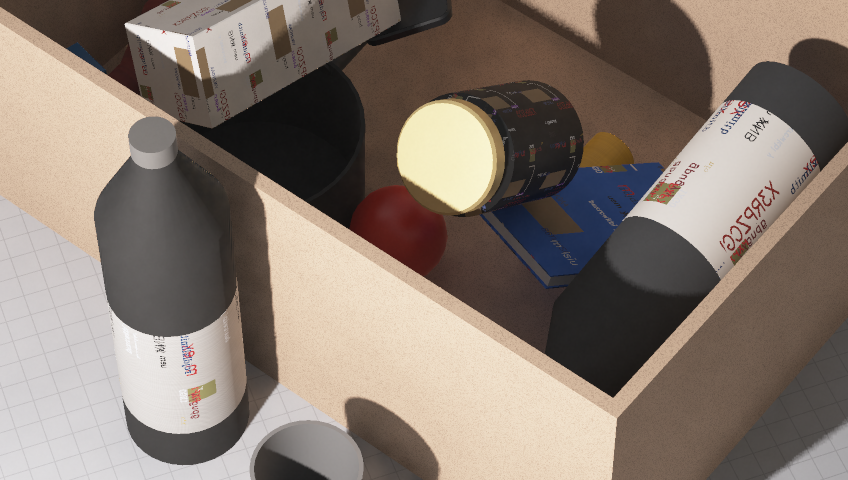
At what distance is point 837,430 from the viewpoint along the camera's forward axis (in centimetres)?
200.4

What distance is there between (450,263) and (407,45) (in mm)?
217

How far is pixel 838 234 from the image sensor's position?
1934 millimetres

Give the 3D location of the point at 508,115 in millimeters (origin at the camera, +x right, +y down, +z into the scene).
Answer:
(57, -84, 1908)

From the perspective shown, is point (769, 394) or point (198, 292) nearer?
point (198, 292)

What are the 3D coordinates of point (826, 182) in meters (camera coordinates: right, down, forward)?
(0.265, -0.038, 1.859)

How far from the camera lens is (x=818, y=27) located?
2012 mm

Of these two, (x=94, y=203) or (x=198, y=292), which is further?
(x=94, y=203)

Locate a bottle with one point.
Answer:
(173, 300)

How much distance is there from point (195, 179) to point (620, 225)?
1.026 ft

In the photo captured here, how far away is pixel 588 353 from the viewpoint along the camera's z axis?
188.1cm

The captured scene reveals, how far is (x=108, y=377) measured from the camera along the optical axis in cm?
203.5

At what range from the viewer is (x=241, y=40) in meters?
1.98

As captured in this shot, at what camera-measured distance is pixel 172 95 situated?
6.514ft

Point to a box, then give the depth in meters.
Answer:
(242,49), 1.979 meters

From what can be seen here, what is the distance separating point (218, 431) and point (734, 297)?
0.39 m

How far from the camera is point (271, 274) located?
1927 mm

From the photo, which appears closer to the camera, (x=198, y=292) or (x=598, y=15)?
(x=198, y=292)

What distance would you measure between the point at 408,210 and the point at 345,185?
0.160 ft
